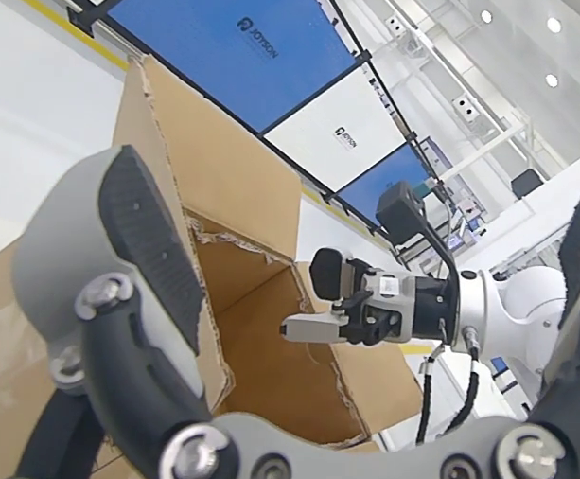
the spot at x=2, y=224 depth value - 0.48 meters
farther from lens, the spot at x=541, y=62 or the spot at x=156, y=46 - the spot at x=541, y=62
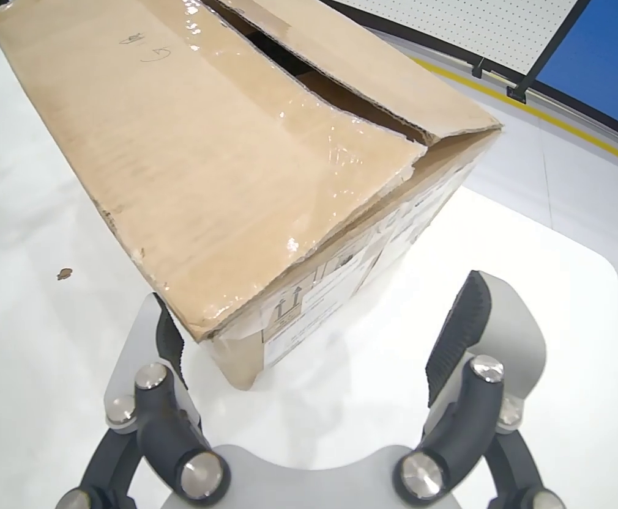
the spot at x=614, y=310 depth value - 0.34 meters
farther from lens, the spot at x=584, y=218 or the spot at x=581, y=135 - the spot at x=581, y=135
